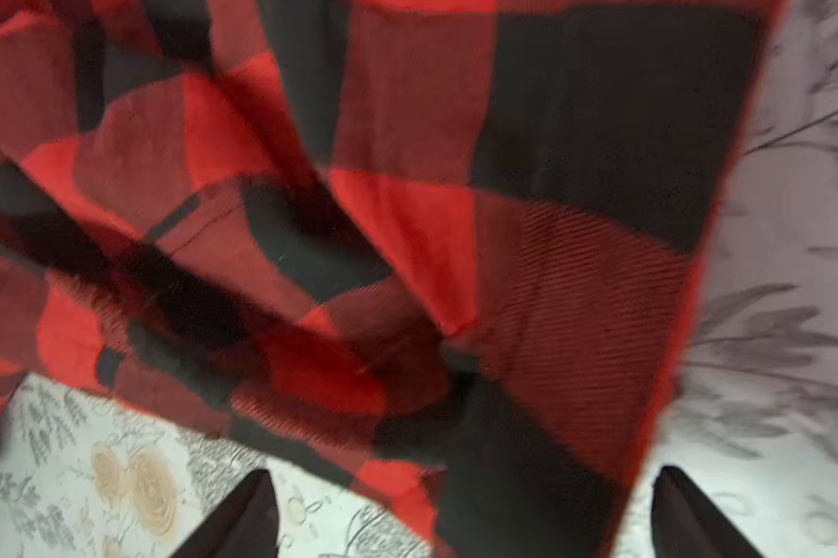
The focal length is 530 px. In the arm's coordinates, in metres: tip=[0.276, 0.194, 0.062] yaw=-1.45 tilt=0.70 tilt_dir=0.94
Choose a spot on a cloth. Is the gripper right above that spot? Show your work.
Cloth: at (266, 139)
Spot straight below the gripper: (561, 405)
Offset right in the image ~ -0.082 m
Offset up in the image ~ 0.066 m
Image right, in the arm's axes = (cos(yaw), sin(yaw)) = (cos(-1.45), sin(-1.45)) = (0.121, -0.993)
Image up, in the arm's axes = (-sin(yaw), cos(yaw)) = (0.993, 0.121)
Move = offset right * image right + offset up * image up = -0.082 * (0.121, -0.993) + 0.066 * (0.993, 0.121) = (0.056, 0.089) m
Goal = tip + move = (0.276, 0.194) + (0.056, 0.089) = (0.332, 0.283) m
Length of the move = sqrt(0.056**2 + 0.089**2) = 0.105 m
Lined up (within 0.02 m)? 0.105 >= 0.02, so no
